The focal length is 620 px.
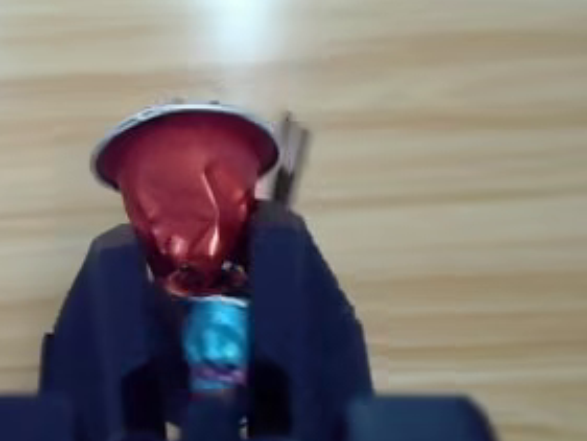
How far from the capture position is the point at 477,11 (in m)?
0.508

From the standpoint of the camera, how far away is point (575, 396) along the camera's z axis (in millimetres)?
387

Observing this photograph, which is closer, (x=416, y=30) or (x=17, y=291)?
(x=17, y=291)

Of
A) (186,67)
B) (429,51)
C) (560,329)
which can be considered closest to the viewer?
(560,329)

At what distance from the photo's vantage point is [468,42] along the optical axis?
1.618 ft

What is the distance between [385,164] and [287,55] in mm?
110

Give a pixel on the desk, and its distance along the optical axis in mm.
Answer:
[525, 141], 462 mm

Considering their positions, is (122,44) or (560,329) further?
(122,44)

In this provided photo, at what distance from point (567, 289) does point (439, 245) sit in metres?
0.082

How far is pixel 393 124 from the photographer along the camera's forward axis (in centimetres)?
45.2

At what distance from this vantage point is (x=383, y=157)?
0.439 meters

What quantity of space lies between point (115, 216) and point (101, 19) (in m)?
0.163

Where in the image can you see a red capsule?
(184, 197)

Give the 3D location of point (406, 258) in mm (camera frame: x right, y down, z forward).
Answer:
(71, 24, 409)

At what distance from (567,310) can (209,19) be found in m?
0.316

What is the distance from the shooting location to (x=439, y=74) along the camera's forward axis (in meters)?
0.477

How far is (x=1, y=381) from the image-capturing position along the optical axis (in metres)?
0.337

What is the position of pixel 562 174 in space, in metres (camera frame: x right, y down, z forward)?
(0.181, -0.030, 0.453)

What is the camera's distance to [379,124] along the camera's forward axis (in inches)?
17.74
